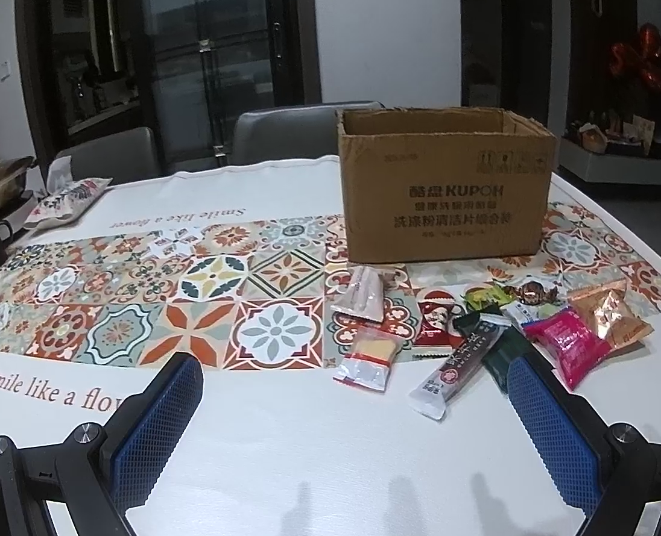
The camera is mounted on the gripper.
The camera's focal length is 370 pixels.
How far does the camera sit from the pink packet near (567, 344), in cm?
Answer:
24.9 centimeters
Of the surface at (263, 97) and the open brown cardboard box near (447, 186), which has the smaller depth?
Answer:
the open brown cardboard box near (447, 186)
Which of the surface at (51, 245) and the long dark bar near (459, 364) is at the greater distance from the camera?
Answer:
the surface at (51, 245)
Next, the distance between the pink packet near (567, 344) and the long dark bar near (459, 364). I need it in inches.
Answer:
3.7 inches
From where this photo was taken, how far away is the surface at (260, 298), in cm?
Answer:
38.6 centimeters
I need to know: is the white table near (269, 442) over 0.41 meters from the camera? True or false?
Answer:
false
